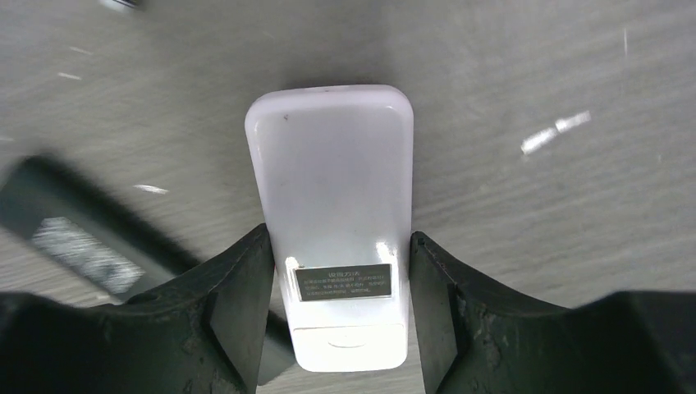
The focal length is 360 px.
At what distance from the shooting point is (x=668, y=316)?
0.108 feet

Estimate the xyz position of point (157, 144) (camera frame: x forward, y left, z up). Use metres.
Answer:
(0.143, 0.078, 0.022)

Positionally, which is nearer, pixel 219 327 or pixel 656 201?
pixel 219 327

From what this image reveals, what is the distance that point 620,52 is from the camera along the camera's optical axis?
0.12 meters

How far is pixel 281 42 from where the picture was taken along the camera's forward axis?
0.408ft

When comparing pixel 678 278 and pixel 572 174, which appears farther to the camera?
pixel 678 278

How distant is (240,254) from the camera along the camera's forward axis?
0.363 feet

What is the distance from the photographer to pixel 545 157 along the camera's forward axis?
0.14 metres

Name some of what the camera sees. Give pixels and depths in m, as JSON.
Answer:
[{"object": "remote", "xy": [333, 188], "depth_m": 0.121}]

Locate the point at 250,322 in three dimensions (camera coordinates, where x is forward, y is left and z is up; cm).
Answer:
(10.4, 2.9, -3.7)

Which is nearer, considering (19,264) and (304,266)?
(304,266)

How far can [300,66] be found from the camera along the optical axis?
5.04 inches

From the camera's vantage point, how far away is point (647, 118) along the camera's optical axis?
13.3cm

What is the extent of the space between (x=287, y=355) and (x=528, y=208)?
134 mm

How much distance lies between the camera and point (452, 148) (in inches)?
5.53

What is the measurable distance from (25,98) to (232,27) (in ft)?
0.29

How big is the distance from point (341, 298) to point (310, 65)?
9.0 cm

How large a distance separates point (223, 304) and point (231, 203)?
78 millimetres
